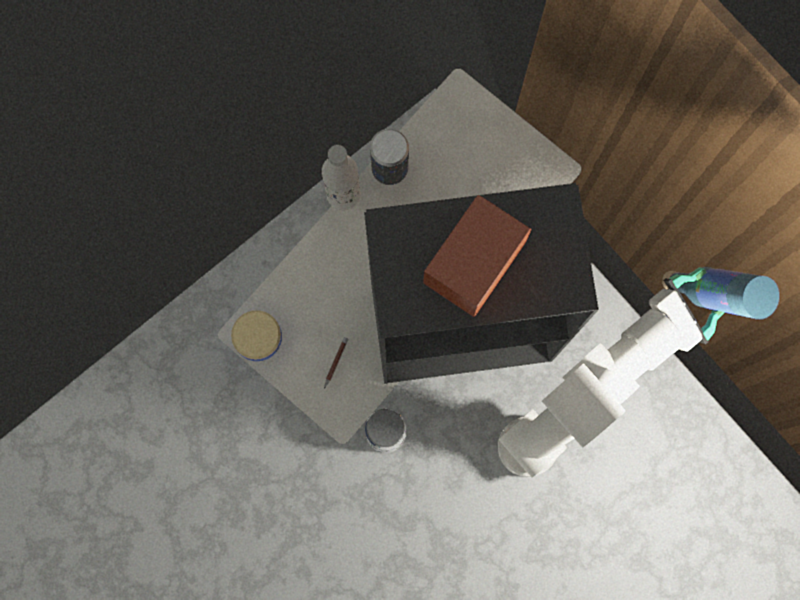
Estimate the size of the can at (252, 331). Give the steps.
True span: about 8.6 cm
Edge pixels: (239, 318), (274, 353)
Span in pixels = sqrt((274 - 239)^2 + (353 - 318)^2) = 49 px
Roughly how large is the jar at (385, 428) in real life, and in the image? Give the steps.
True span: about 7.0 cm
Edge pixels: (385, 409), (385, 452)
Span in pixels = 452 - 409 = 43 px
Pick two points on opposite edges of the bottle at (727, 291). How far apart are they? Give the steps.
True span: about 5.8 cm
Edge pixels: (724, 311), (732, 271)
Span in pixels = sqrt((732 - 724)^2 + (311 - 271)^2) = 41 px
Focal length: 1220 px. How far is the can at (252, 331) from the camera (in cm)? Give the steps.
Distance = focal length * true span / span in pixels = 1220 * 8.6 / 49 = 214.1 cm
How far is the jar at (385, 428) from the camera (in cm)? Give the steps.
Distance = focal length * true span / span in pixels = 1220 * 7.0 / 43 = 198.6 cm
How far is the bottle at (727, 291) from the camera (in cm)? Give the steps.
Distance = focal length * true span / span in pixels = 1220 * 5.8 / 41 = 172.6 cm
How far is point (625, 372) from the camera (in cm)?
174.1
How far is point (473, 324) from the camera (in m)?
1.612
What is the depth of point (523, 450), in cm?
194.2
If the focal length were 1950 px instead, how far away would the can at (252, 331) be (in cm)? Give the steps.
Distance = focal length * true span / span in pixels = 1950 * 8.6 / 49 = 342.2 cm
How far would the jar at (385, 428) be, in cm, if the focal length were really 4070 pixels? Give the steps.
Distance = focal length * true span / span in pixels = 4070 * 7.0 / 43 = 662.6 cm
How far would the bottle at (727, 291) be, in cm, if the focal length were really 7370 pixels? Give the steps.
Distance = focal length * true span / span in pixels = 7370 * 5.8 / 41 = 1042.6 cm
